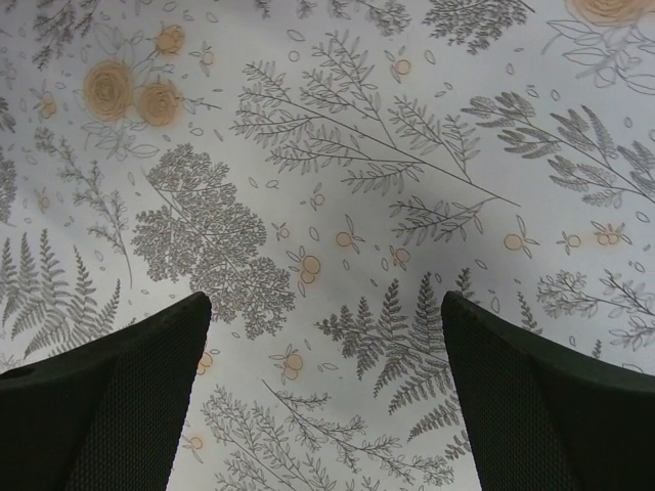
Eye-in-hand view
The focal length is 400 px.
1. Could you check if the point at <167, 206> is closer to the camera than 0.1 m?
No.
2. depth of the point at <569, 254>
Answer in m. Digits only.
0.196
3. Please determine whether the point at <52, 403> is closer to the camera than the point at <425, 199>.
Yes.
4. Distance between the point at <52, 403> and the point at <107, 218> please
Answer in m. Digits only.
0.231
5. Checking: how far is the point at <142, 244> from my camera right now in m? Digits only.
0.263
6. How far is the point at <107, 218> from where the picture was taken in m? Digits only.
0.269
